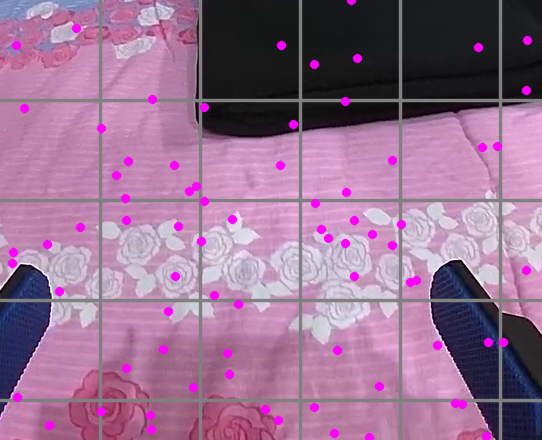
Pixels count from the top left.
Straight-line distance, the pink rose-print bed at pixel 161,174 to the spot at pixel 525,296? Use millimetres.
Roughly 200 mm in a straight line.
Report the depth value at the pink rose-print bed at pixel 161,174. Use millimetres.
Approximately 260 mm.
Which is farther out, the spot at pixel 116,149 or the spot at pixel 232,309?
Looks like the spot at pixel 116,149.
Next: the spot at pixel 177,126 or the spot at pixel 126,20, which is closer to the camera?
Going with the spot at pixel 177,126.
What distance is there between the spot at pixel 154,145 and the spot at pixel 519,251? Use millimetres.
They're about 211 mm apart.
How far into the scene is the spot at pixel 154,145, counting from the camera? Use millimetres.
276 mm, roughly.
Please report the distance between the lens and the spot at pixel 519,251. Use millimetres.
I'd estimate 215 mm.
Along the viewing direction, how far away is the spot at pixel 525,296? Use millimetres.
Looks like 202 mm.
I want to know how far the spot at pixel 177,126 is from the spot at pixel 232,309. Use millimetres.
Roughly 129 mm.
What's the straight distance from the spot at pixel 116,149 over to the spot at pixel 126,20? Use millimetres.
Around 165 mm, point to point.
